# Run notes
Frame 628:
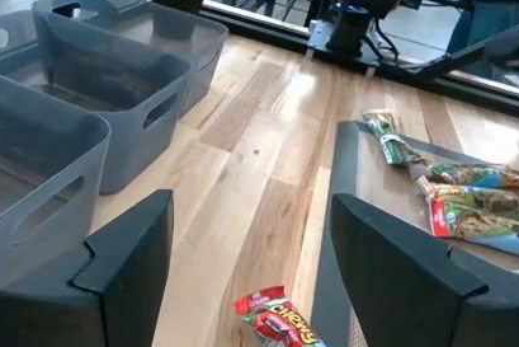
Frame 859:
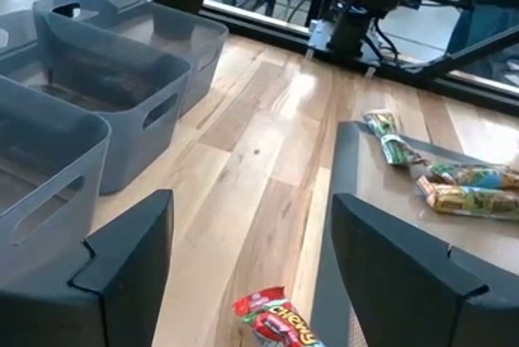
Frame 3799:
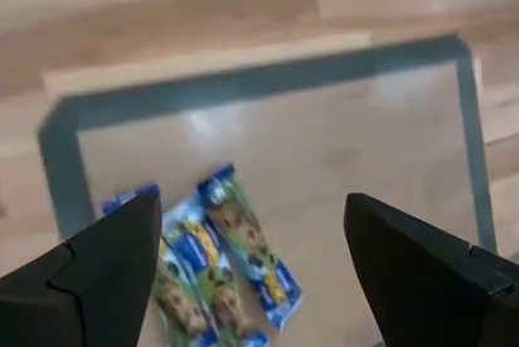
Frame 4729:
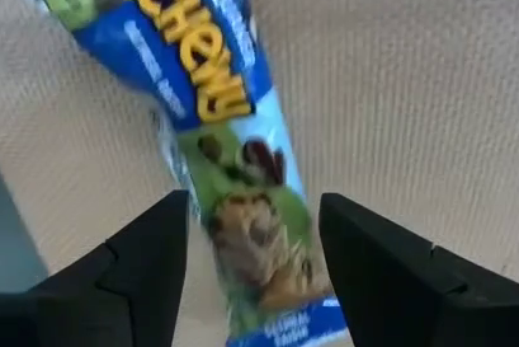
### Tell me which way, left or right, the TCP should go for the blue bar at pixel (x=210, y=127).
left

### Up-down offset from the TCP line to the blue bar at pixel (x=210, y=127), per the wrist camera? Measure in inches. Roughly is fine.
About 1in up.

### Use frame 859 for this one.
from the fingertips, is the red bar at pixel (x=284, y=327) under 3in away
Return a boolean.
false

